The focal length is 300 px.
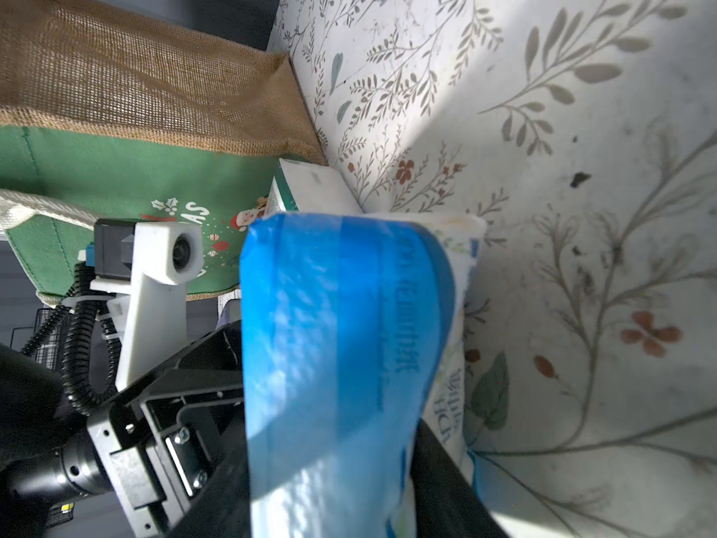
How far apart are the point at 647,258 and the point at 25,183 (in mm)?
333

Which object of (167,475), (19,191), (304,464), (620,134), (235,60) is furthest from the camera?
(235,60)

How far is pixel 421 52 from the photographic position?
170 millimetres

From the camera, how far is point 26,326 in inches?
25.32

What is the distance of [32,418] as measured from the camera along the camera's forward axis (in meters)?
0.143

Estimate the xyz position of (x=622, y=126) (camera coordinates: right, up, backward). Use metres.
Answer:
(0.083, 0.042, -0.099)

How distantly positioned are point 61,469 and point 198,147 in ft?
0.656

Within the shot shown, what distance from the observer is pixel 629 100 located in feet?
0.321

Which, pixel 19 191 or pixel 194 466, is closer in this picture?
pixel 194 466

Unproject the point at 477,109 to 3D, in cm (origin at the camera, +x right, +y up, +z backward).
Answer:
(5.4, 6.9, -14.2)

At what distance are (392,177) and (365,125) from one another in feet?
0.168

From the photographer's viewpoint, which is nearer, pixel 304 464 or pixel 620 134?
pixel 304 464

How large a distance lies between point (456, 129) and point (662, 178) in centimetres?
8.1

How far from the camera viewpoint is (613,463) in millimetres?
103

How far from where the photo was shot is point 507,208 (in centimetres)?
13.0

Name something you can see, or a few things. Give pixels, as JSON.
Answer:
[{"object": "pack", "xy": [334, 349]}]

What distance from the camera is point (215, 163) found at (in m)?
0.238

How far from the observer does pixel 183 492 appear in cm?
12.9
